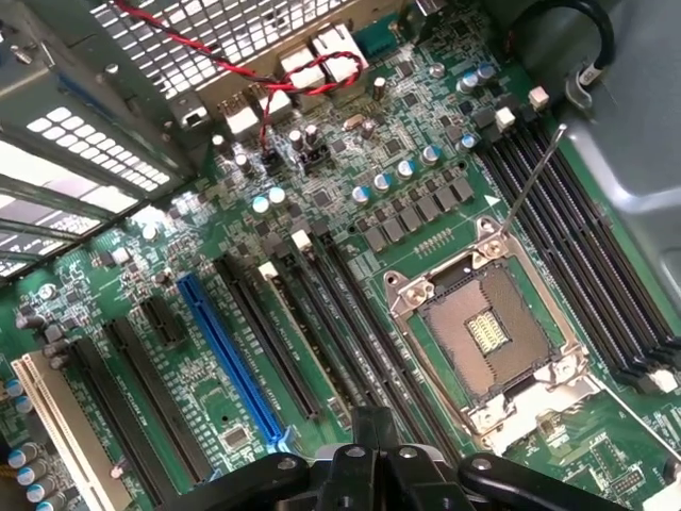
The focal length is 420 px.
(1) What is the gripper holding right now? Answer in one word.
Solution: Nothing
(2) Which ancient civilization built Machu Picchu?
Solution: Machu Picchu was built by the Inca civilization in the 15th century.
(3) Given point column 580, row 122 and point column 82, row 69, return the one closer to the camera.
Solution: point column 82, row 69
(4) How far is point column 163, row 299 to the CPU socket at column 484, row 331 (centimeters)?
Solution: 16.4
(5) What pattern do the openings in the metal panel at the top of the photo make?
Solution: The openings form a regular grid of many small holes.
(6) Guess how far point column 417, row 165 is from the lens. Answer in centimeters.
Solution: 21.8
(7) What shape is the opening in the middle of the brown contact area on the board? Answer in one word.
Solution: Square
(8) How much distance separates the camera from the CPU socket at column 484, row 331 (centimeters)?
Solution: 21.3
